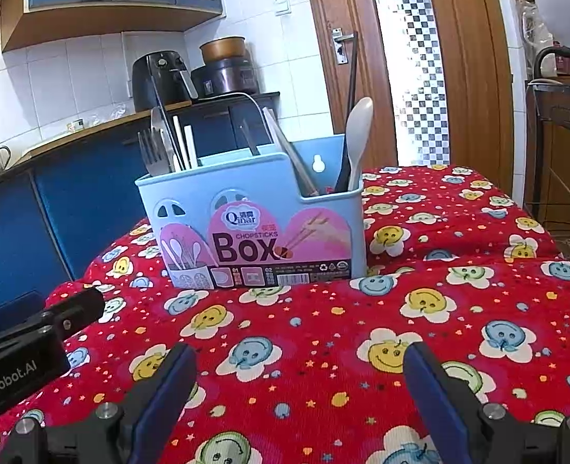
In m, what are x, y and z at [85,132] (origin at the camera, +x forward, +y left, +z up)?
(0.677, 0.513, 0.266)

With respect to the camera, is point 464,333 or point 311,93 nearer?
point 464,333

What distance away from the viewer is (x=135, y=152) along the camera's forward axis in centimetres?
85.5

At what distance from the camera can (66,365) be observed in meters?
0.096

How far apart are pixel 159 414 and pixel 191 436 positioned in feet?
0.281

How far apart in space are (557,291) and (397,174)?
35.3cm

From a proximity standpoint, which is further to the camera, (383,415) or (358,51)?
(358,51)

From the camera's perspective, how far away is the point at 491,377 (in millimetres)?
128

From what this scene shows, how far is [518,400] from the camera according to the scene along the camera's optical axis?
0.109 m

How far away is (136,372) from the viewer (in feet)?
0.627

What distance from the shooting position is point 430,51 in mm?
1138

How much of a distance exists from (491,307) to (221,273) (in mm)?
216

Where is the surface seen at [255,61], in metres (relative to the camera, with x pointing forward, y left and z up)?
(1.517, 0.164, 0.907)

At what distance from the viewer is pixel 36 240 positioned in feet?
1.941

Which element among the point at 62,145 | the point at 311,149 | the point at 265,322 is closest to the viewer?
the point at 265,322

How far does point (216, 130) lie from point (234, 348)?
112.0cm

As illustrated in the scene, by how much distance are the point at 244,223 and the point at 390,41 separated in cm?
136.5

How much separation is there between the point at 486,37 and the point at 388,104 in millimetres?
581

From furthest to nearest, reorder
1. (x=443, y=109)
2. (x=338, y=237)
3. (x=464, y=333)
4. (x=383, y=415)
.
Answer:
(x=443, y=109)
(x=338, y=237)
(x=464, y=333)
(x=383, y=415)

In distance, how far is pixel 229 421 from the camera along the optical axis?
0.145 meters

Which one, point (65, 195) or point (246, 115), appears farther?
point (246, 115)

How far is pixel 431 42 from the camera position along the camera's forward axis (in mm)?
1117

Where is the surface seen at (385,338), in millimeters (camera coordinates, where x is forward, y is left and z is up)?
(178, -61, -64)
